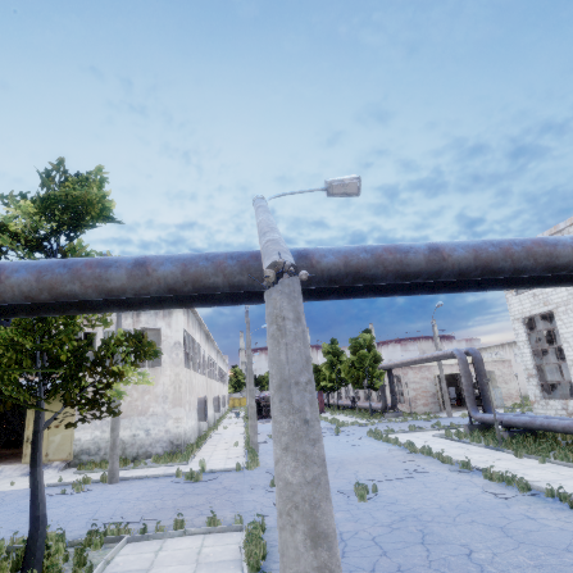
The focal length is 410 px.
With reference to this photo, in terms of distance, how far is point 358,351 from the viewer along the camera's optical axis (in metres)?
44.9

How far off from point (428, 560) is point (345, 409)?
2035 inches

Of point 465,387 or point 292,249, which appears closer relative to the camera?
point 292,249

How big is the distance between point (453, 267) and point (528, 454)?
16.9 metres

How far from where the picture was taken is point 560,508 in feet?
37.2

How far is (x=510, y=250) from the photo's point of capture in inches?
235

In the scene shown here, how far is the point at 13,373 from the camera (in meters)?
8.61

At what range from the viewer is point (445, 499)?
42.1ft

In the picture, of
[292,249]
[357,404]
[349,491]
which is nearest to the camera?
[292,249]

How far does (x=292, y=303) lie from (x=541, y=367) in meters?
29.1

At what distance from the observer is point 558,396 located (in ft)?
90.7

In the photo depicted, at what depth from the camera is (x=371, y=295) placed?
22.3 feet

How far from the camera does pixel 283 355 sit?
3875mm

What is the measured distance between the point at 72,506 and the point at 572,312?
26006 mm

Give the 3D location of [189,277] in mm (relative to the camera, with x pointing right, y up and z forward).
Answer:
(-1314, 130, 5439)

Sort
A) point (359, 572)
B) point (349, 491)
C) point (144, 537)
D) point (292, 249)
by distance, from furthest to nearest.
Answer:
point (349, 491) > point (144, 537) > point (359, 572) > point (292, 249)

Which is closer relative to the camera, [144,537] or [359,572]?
[359,572]

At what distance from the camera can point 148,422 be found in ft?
82.7

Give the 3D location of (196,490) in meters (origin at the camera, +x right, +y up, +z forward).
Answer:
(-3.51, -7.85, 16.16)

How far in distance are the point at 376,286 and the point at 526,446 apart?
16574mm

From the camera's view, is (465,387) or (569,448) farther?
(465,387)

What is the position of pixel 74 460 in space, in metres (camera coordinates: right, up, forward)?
(-12.54, -10.24, 24.27)

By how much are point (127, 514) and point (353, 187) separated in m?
12.3
